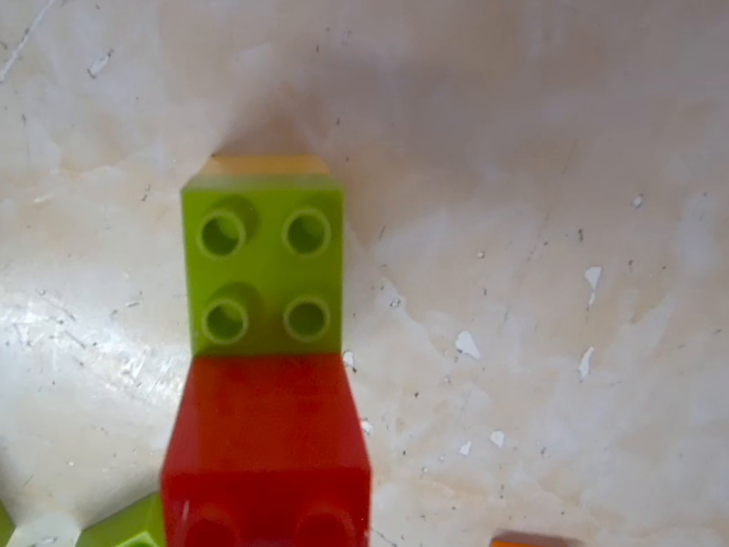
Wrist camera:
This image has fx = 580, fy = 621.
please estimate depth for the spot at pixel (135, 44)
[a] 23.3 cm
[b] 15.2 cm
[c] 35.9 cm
b
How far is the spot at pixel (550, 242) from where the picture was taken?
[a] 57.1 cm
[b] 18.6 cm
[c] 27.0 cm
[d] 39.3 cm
b
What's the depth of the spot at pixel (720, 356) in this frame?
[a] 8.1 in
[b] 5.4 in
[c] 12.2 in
a
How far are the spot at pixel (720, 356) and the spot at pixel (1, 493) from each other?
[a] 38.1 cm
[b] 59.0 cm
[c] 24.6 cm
c
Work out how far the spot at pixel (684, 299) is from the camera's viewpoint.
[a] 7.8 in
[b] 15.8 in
a
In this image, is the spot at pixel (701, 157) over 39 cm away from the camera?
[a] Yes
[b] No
b
